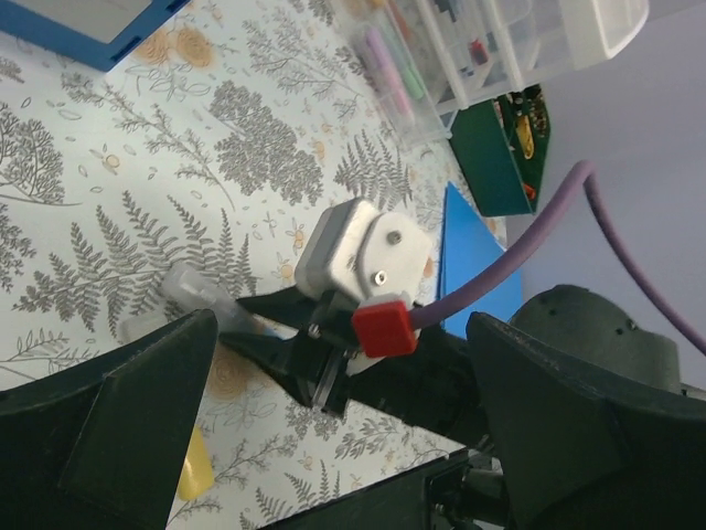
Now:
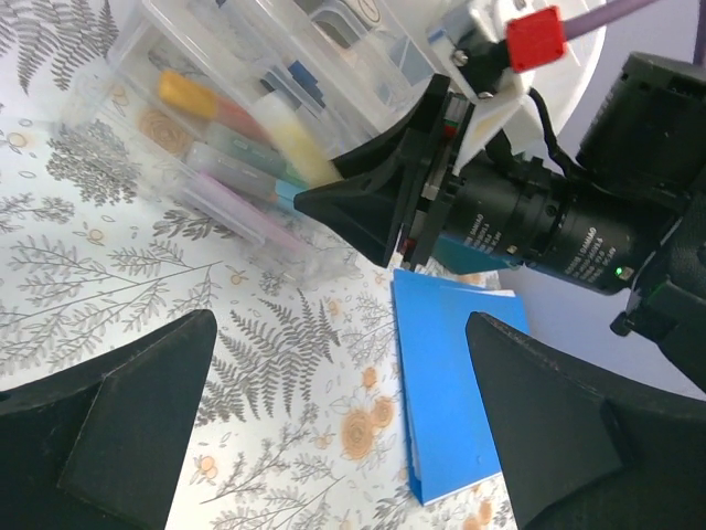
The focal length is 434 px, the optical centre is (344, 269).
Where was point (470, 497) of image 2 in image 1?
hidden
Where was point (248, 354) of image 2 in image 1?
[366, 162]
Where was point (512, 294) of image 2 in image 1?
hidden
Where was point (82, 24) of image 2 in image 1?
out of view
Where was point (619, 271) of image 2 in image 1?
moved
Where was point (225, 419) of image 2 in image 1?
[348, 189]
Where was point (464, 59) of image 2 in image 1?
moved
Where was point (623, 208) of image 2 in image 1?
moved
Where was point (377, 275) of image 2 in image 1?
[439, 176]
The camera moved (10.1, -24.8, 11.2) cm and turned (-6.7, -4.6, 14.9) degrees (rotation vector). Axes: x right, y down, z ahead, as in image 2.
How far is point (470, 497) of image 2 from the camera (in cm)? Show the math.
Match in image 1: hidden, so can't triangulate
Estimated depth ≈ 51.2 cm
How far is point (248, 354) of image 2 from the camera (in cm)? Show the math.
Match in image 1: (366, 162)
Lens distortion: small
Corrected for the turn = (366, 162) rotated by (6.7, 4.6, -14.9) degrees = (366, 99)
Shift in y = 99 - 354 = -255 px
Pixels from centre = 99 - 269 = -170 px
Depth = (focal length × move down - pixels from centre × move ahead) / shift = (434 × (-24.8) - (-170) × 11.2) / (-255) = (-10763.2 - (-1904)) / (-255) = -8859.2 / (-255) = 34.7 cm
